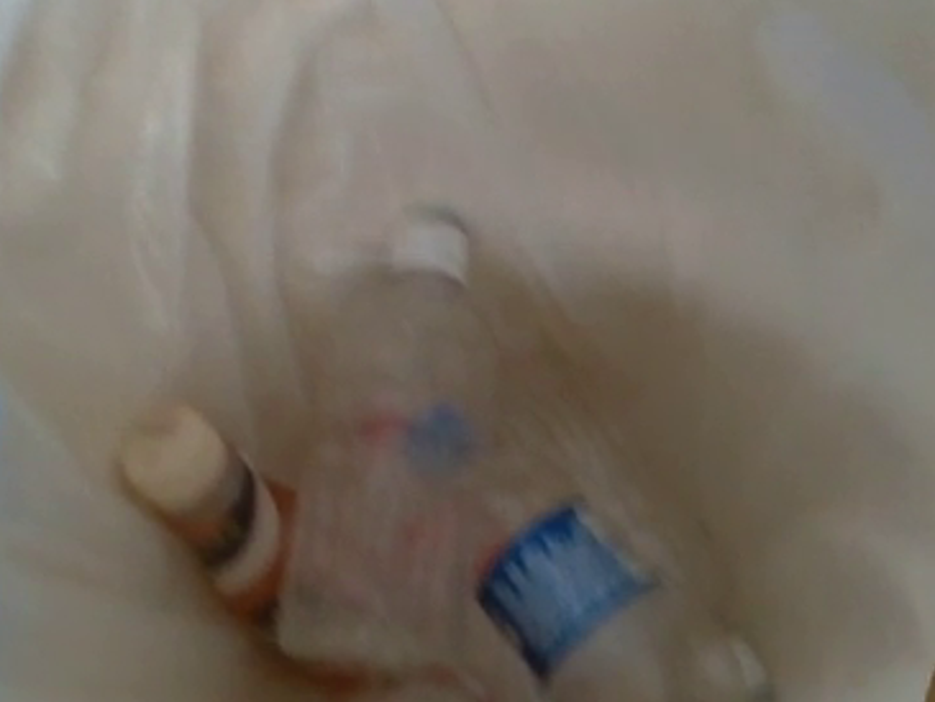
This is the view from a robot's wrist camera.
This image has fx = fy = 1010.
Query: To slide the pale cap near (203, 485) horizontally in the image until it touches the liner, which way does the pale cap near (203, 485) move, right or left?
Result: right
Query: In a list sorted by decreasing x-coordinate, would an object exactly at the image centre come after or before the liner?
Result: after
